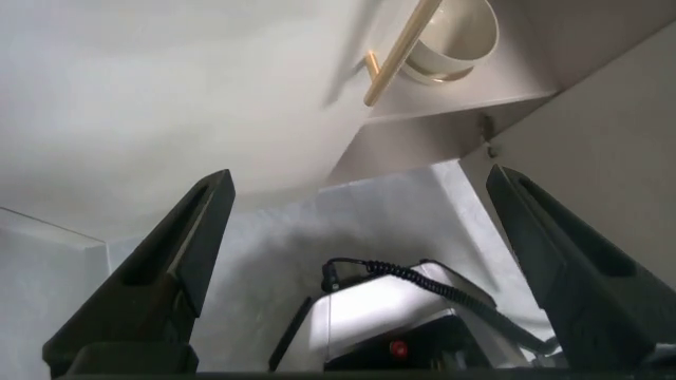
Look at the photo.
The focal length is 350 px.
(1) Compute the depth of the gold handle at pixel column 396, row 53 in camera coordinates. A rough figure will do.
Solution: 24 cm
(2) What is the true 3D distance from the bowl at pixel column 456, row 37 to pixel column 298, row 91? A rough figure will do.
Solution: 38 cm
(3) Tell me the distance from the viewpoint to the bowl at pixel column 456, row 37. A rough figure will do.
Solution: 56 cm
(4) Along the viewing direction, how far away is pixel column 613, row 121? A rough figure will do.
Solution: 49 cm
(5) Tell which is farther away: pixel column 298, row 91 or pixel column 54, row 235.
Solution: pixel column 54, row 235
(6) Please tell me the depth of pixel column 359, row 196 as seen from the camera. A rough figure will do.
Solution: 84 cm
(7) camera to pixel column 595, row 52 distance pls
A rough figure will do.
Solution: 49 cm
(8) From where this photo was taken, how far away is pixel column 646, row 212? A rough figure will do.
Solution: 49 cm
